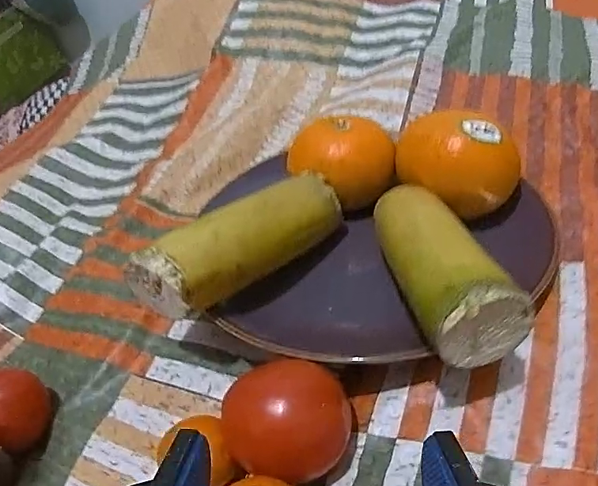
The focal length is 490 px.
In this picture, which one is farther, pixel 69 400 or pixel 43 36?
pixel 43 36

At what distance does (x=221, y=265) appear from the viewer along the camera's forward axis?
0.20 meters

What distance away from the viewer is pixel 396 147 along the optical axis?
0.860ft

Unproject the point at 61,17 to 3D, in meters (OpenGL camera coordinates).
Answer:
(-0.760, 0.764, -1.339)

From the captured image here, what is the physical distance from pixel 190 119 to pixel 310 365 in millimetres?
284

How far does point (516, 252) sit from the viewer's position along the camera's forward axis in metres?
0.22

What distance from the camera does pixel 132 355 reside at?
0.24 metres

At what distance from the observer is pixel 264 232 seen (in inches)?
8.61

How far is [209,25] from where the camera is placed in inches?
18.00

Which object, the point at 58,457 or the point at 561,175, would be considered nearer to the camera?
the point at 58,457

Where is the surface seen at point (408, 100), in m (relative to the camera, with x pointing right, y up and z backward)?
(0.079, 0.107, -0.343)

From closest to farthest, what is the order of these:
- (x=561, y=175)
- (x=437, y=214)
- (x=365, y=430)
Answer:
(x=365, y=430)
(x=437, y=214)
(x=561, y=175)

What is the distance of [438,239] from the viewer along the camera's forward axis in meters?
0.19

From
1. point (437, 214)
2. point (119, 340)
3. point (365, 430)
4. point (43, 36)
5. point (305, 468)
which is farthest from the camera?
point (43, 36)

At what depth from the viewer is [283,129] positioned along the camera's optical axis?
371 millimetres

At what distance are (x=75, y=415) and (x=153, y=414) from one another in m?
0.04

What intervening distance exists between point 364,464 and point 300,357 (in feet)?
0.16

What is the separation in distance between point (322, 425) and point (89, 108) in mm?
428

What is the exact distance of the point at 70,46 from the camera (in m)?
1.49

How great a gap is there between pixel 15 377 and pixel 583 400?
0.878ft

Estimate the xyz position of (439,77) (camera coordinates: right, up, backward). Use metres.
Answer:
(0.105, 0.130, -0.352)

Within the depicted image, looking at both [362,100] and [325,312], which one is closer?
[325,312]

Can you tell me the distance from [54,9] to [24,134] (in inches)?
45.13
